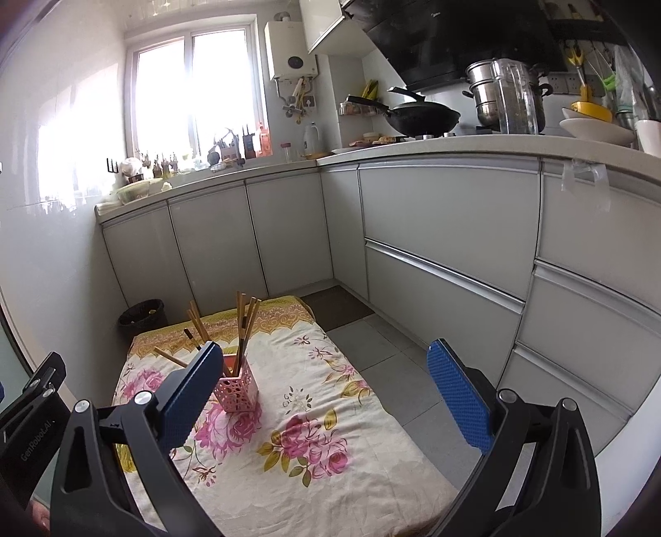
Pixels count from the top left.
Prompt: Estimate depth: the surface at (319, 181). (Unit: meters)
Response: 1.316 m

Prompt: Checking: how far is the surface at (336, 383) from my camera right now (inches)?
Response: 19.4 in

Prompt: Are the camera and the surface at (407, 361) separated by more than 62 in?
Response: no

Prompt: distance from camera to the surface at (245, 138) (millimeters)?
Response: 1554 mm

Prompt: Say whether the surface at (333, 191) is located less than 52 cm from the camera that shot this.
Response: no

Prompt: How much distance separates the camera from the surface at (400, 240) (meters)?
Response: 0.863 m

